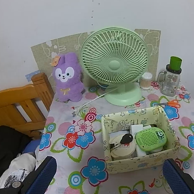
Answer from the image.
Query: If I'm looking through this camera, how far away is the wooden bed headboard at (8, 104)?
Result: 673 millimeters.
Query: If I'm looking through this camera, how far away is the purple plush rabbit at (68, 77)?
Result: 540 millimeters.
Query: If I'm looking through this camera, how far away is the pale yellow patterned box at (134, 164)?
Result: 269 millimeters.
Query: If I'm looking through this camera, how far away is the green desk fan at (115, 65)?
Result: 370 millimeters.
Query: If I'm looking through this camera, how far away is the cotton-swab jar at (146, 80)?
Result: 563 millimeters.
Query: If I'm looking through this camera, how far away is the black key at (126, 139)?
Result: 341 millimeters.
